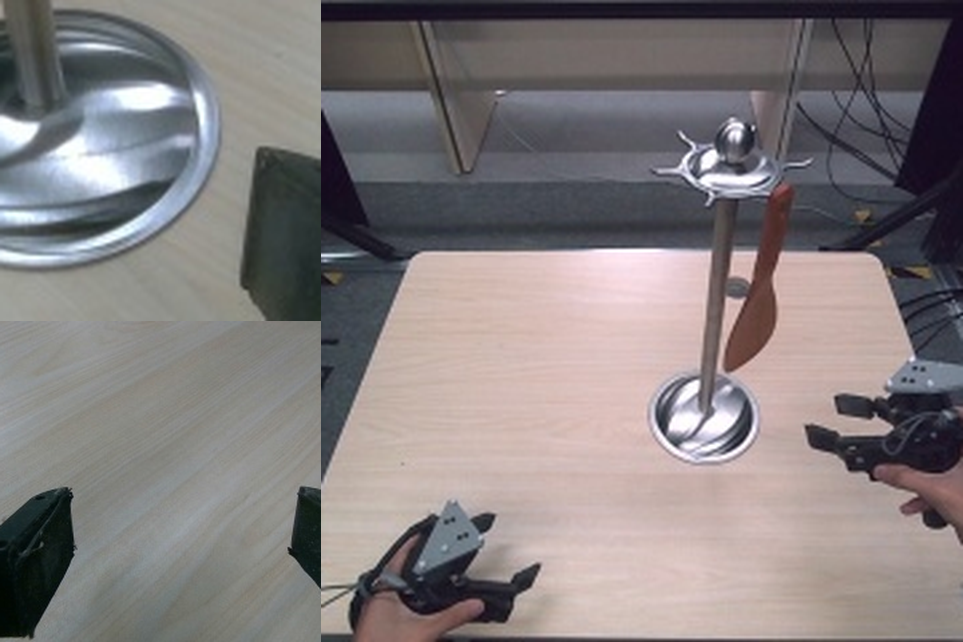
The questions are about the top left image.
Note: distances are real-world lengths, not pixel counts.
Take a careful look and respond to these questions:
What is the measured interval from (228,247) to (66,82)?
0.100 m

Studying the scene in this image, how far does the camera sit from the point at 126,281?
0.258 metres

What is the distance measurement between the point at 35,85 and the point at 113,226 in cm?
6.7

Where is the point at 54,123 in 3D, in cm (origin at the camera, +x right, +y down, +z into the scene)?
(-4.6, -1.6, 28.9)

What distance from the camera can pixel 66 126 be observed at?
0.289 m

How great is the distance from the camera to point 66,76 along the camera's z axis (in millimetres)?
304

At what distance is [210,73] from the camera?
319 mm

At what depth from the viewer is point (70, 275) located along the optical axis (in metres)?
0.258

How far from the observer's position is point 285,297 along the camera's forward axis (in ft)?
0.318

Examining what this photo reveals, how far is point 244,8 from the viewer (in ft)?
1.133

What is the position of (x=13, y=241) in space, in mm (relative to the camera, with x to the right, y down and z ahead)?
(-57, 32, 259)

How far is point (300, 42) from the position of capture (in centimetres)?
33.2

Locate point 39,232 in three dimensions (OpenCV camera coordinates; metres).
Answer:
(-0.048, 0.028, 0.262)

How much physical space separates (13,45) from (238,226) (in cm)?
11.2

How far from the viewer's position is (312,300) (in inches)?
3.56

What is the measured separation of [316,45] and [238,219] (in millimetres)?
102
